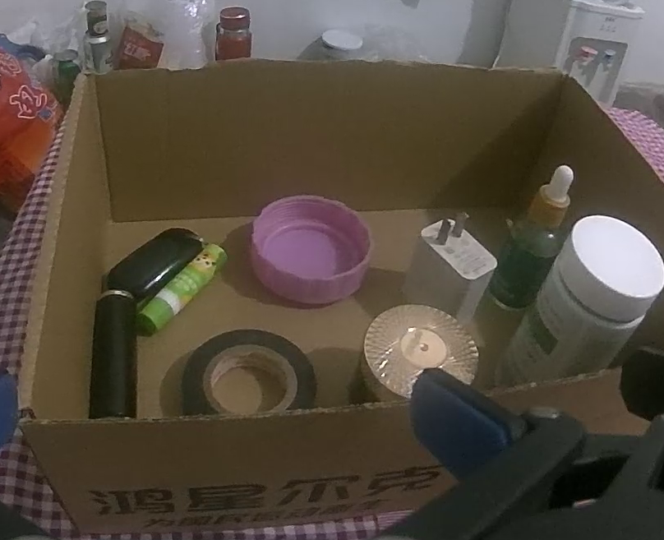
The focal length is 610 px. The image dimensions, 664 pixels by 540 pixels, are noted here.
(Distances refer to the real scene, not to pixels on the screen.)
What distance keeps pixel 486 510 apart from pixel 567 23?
1.458 m

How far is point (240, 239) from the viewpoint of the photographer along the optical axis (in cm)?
41.3

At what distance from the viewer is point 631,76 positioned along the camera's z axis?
1704mm

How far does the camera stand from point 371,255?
0.395 metres

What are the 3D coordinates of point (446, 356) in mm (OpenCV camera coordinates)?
(64, 47, 333)

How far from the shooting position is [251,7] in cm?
138.6

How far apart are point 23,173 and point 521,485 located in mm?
1067

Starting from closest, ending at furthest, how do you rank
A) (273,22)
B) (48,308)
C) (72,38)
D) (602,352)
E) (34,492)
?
(48,308) < (34,492) < (602,352) < (72,38) < (273,22)

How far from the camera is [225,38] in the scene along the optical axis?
1.344 metres

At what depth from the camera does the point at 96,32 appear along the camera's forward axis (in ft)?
4.087

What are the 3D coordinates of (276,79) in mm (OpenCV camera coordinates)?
(-31, -111, 349)

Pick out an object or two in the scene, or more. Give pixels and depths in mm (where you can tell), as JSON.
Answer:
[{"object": "ribbed round lid", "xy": [421, 353], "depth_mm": 332}, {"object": "green tube", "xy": [181, 287], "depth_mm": 367}, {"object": "open cardboard box", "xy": [78, 246]}, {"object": "dropper bottle", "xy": [538, 237], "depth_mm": 384}, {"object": "white charger", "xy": [452, 266], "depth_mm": 362}, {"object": "black tape roll", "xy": [251, 373], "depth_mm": 350}]

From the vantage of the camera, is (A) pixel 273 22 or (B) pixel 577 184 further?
(A) pixel 273 22

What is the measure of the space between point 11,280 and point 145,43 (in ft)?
3.724

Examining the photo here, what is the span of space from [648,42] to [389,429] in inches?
73.60

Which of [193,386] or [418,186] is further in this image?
[418,186]

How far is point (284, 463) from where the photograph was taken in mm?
228

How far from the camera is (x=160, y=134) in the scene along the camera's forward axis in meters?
0.365
